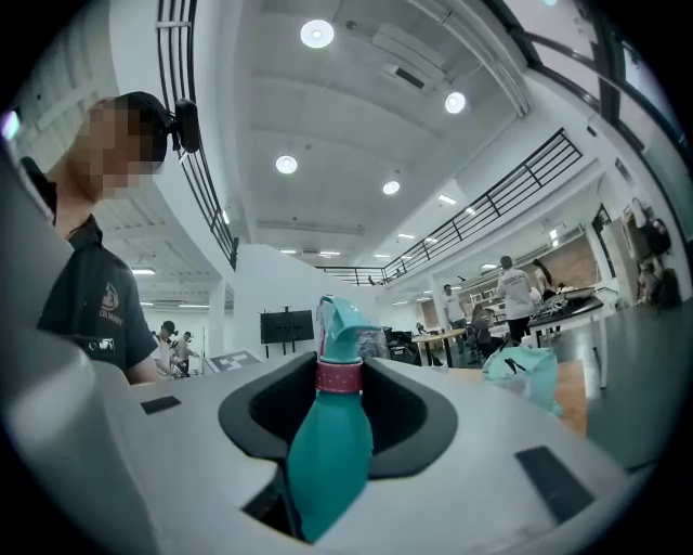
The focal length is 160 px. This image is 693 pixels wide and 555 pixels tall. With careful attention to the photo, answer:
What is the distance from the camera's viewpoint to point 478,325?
2036 millimetres

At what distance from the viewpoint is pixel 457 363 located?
2550mm

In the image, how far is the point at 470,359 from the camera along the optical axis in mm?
2492

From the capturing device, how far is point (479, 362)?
7.232 feet

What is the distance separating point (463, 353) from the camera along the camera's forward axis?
287.8 cm

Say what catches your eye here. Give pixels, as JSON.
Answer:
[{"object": "pink collar", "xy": [338, 376]}]
